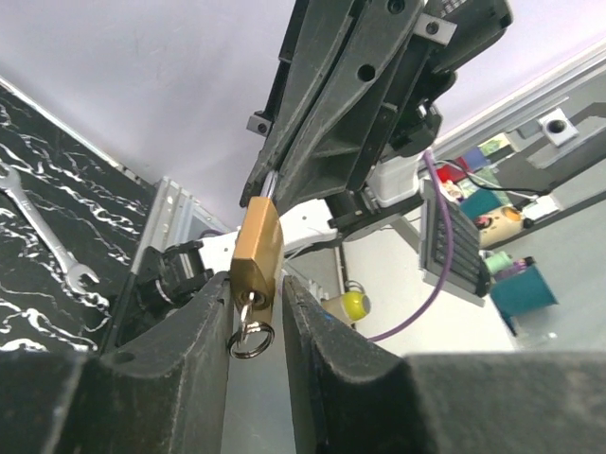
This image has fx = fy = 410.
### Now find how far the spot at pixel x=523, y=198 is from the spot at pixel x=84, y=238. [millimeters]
I get 667 millimeters.

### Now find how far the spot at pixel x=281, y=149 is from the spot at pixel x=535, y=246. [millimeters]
I get 3005 millimeters.

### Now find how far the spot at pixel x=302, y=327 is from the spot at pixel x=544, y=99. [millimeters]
I get 796 millimeters.

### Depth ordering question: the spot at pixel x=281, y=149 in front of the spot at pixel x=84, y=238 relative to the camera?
Yes

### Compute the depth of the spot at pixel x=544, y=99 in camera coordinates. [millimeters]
733 millimeters from the camera.

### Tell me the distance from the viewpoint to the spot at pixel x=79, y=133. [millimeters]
I'd estimate 704 millimeters.

